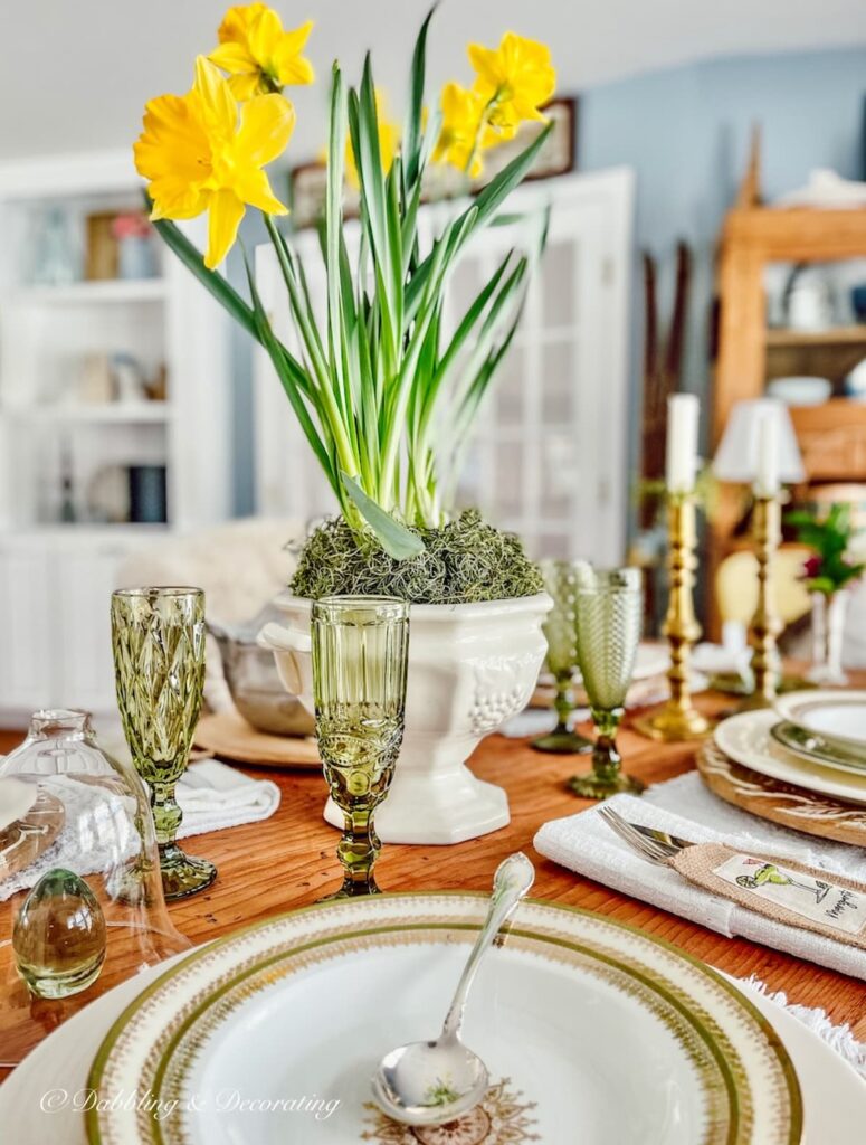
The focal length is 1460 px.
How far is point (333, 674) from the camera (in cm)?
86.6
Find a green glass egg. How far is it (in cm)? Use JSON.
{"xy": [59, 936], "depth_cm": 79.9}
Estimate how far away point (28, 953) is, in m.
0.801
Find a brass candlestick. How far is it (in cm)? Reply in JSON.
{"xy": [678, 631], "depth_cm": 134.8}
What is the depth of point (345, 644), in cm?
86.1
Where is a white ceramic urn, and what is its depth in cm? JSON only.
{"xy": [438, 709], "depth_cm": 99.4}
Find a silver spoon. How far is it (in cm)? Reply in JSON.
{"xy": [446, 1058], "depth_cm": 72.9}
